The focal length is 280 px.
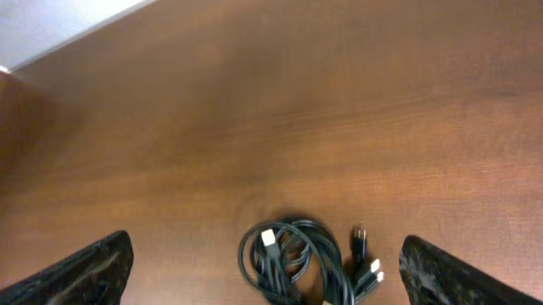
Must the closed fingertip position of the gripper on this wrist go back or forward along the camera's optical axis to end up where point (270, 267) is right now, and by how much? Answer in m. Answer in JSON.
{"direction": "forward", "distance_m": 0.207}

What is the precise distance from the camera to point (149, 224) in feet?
1.441

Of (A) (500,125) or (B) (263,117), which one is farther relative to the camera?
(B) (263,117)

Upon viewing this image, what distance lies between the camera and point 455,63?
316mm

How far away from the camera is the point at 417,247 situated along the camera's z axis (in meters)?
0.087

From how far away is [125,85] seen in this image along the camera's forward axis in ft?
1.912

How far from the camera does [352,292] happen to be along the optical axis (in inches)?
10.33

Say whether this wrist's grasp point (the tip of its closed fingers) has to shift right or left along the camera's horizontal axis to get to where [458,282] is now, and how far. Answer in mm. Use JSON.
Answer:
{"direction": "right", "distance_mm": 48}

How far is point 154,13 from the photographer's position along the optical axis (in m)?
0.615

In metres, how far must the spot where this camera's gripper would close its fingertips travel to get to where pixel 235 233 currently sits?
0.290

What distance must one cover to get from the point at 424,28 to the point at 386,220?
0.801ft

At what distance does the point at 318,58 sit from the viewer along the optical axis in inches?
15.59

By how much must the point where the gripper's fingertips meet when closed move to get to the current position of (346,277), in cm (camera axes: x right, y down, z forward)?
(7.5, 8.8, 17.2)

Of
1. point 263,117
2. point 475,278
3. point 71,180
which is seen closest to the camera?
point 475,278

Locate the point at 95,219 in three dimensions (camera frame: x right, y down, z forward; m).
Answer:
(-0.317, 0.124, 0.497)

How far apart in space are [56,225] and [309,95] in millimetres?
552

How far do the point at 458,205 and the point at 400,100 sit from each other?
0.133 metres

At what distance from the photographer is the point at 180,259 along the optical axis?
15.58 inches

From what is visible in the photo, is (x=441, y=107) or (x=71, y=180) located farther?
(x=71, y=180)

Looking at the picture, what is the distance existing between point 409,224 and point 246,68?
1.068 feet

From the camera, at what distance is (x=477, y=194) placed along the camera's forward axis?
27.1 cm

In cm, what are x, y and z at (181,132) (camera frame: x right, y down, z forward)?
(-14.9, -3.2, 46.8)

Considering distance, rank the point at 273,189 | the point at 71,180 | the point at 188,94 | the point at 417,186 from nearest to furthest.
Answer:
the point at 417,186 → the point at 273,189 → the point at 188,94 → the point at 71,180

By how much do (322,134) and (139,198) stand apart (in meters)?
0.325

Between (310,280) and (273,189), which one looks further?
(273,189)

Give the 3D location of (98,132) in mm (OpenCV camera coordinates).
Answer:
(-357, -39, 573)

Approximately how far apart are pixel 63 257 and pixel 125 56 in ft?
1.408
